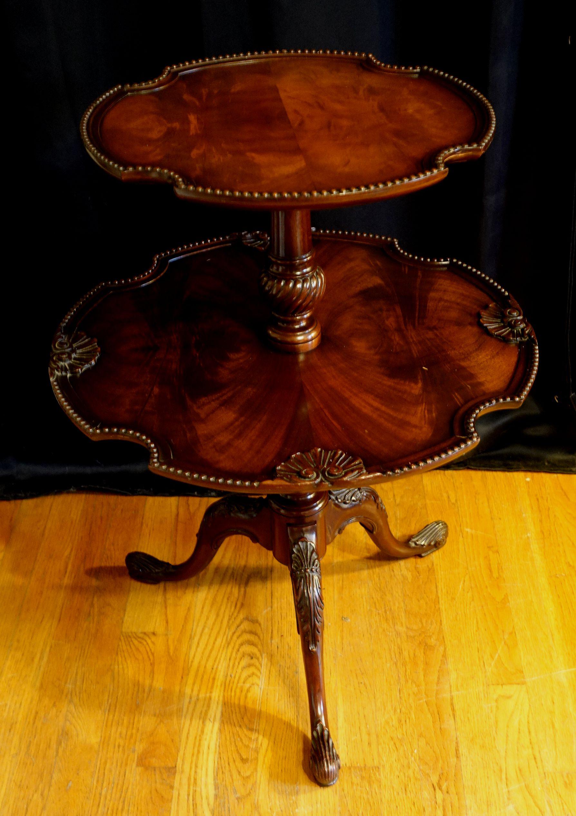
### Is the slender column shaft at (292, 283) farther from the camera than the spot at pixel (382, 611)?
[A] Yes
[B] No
[B] No

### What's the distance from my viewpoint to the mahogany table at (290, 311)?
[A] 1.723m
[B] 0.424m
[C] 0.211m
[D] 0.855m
[A] 1.723m

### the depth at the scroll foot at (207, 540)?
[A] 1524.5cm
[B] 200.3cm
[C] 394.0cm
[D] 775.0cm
[B] 200.3cm

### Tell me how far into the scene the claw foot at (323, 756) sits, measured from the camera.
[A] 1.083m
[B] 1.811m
[B] 1.811m

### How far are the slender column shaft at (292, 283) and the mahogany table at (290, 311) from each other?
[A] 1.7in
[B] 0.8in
[A] 1.7in

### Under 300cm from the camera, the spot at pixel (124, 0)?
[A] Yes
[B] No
[A] Yes

